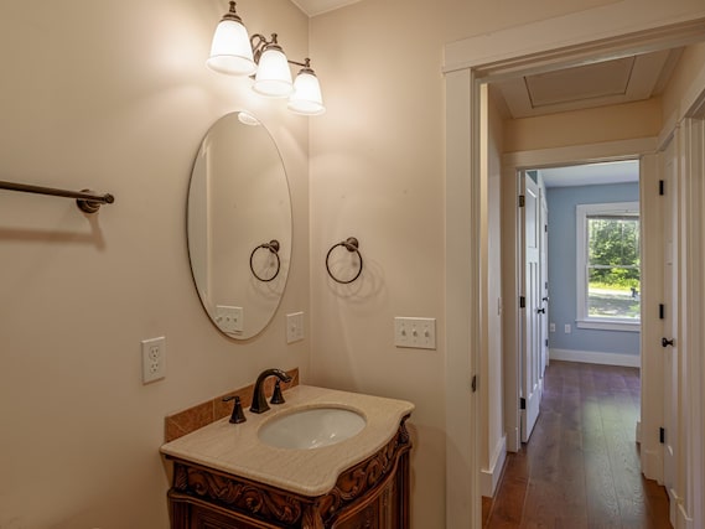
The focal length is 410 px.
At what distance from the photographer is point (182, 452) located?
1.12 metres

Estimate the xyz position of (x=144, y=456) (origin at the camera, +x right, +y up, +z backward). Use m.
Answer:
(-0.56, -0.52, -1.11)

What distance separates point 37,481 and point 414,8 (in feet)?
6.15

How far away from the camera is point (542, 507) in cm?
242

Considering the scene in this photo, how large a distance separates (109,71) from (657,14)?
1572 mm

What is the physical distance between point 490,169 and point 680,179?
36.6 inches

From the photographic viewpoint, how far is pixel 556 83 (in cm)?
250

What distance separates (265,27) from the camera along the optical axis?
158 cm

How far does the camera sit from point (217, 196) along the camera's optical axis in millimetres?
1372

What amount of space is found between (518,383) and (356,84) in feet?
8.04

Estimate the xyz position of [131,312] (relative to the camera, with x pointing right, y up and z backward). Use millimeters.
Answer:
(-584, -128, -1084)

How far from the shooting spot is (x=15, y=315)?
2.78 ft

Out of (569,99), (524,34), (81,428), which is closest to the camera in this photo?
(81,428)

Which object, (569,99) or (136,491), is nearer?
(136,491)

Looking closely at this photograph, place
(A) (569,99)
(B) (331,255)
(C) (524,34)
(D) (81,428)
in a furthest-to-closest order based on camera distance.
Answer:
(A) (569,99) > (B) (331,255) > (C) (524,34) > (D) (81,428)

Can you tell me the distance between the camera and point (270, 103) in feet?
5.30

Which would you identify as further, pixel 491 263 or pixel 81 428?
pixel 491 263

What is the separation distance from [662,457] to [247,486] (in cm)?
283

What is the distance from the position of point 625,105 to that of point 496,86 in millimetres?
951

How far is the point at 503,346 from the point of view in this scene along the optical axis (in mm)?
3033

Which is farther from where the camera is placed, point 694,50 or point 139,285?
point 694,50

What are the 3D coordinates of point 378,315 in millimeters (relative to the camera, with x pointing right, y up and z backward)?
(106, -208, -1689)

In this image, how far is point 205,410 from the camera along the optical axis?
4.26ft
